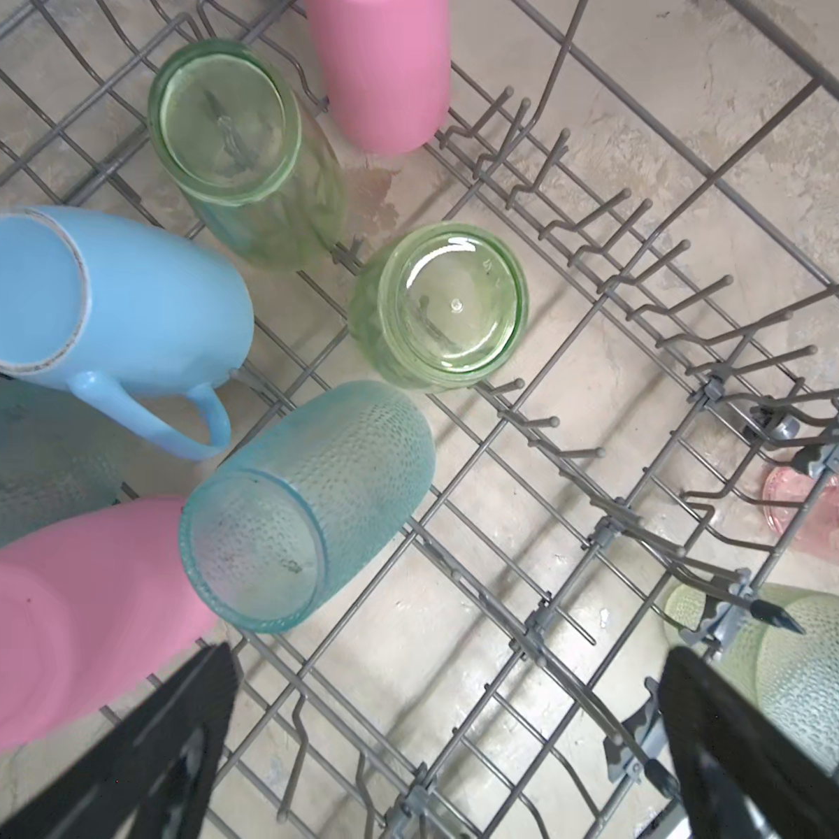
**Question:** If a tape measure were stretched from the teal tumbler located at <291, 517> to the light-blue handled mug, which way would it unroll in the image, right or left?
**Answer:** left

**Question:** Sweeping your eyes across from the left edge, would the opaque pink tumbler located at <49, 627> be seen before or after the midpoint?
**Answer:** before

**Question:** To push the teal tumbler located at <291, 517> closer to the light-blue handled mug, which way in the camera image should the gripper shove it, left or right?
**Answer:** left

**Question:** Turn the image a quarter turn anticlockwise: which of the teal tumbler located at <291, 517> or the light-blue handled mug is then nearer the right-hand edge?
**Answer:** the teal tumbler

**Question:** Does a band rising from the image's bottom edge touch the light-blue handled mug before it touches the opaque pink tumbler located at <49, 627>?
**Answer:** no

